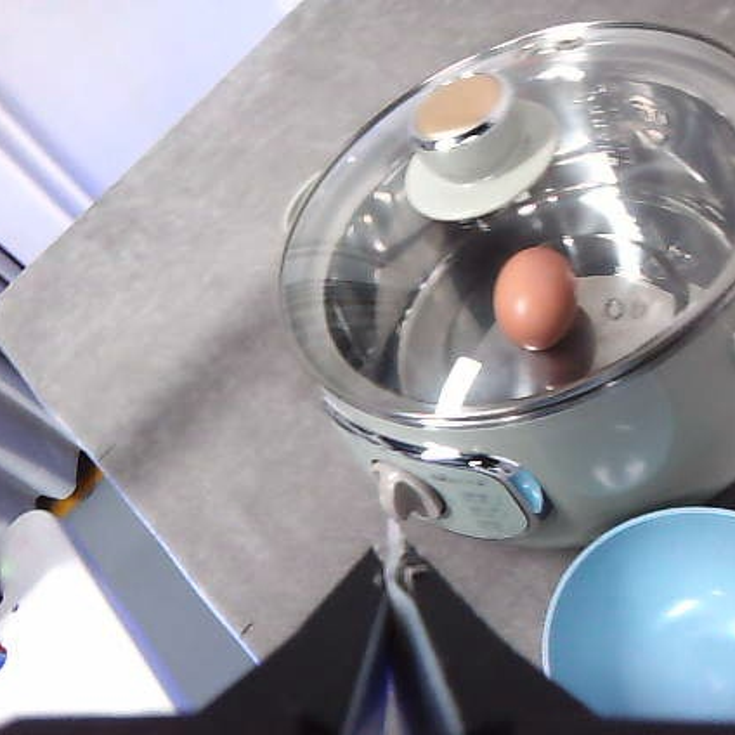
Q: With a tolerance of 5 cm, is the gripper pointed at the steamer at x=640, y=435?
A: No.
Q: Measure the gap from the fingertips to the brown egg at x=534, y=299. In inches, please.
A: ~10.6 in.
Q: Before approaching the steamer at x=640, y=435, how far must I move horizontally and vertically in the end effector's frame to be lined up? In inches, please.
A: Right: 3.9 in, down: 1.9 in.
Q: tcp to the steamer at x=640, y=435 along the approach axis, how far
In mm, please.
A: ~169 mm.
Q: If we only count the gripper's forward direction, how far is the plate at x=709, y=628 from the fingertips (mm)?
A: ~169 mm.
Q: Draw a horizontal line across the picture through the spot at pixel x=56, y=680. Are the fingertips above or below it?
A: Above.
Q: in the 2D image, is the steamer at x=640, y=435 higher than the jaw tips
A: Yes.
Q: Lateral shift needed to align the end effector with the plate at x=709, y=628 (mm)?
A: Right: 138 mm.
